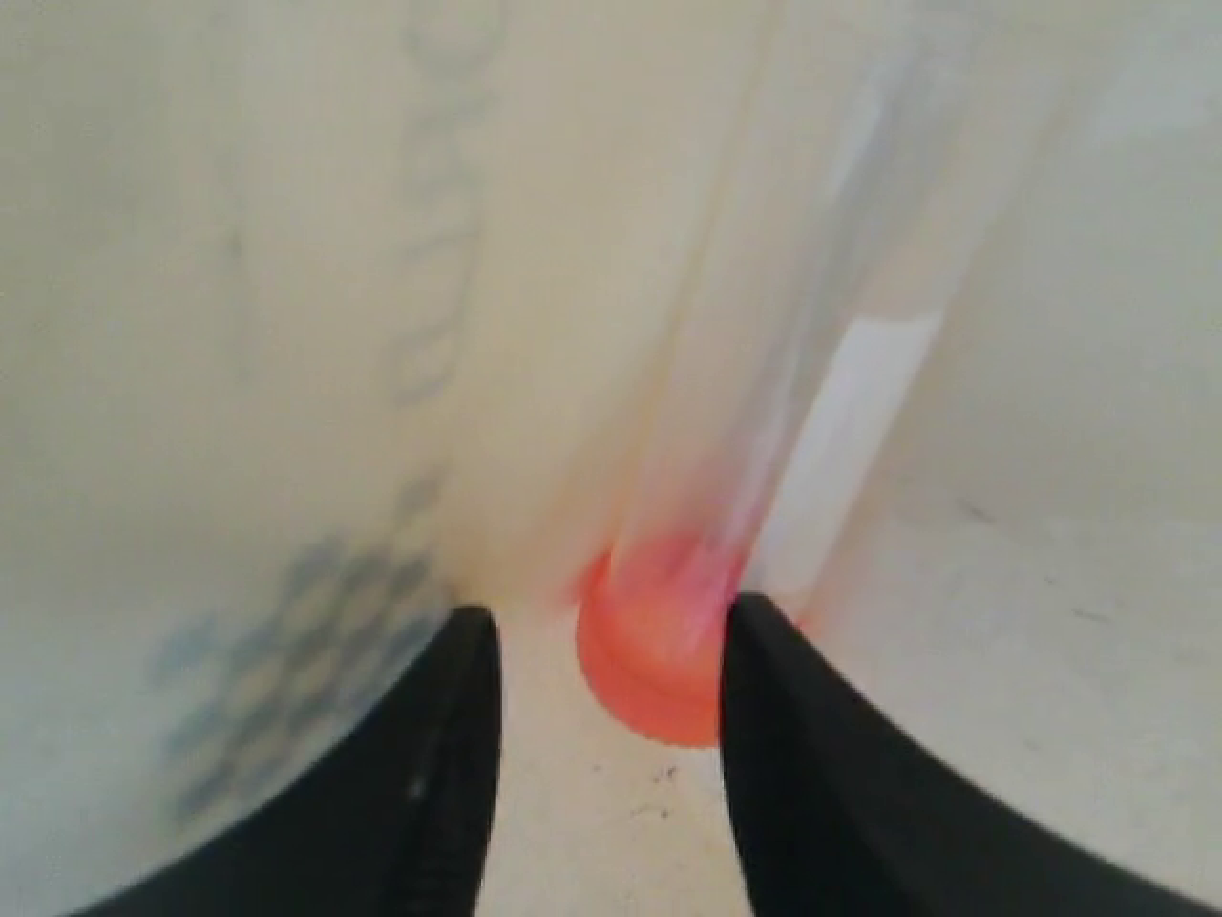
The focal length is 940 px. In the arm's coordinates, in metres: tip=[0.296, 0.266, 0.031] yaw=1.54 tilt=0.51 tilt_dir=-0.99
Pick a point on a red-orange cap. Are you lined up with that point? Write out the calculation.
Red-orange cap: at (661, 669)
Spot straight below the gripper: (686, 526)
Offset right in the image ≈ 0.001 m
Offset up in the image ≈ -0.023 m
Image right, in the arm's axes = (cos(yaw), sin(yaw)) = (cos(1.54), sin(1.54)) = (0.031, 1.000)
Image up, in the arm's axes = (-sin(yaw), cos(yaw)) = (-1.000, 0.031)
Move = offset right × image right + offset up × image up = 0.001 × (0.031, 1.000) + (-0.023) × (-1.000, 0.031) = (0.023, 0.000) m
Goal = tip + move = (0.296, 0.266) + (0.023, 0.000) = (0.319, 0.266) m
Distance to move = √(0.023² + 0.000²) = 0.023 m
Lined up (within 0.02 m)? 0.023 ≥ 0.02, so no
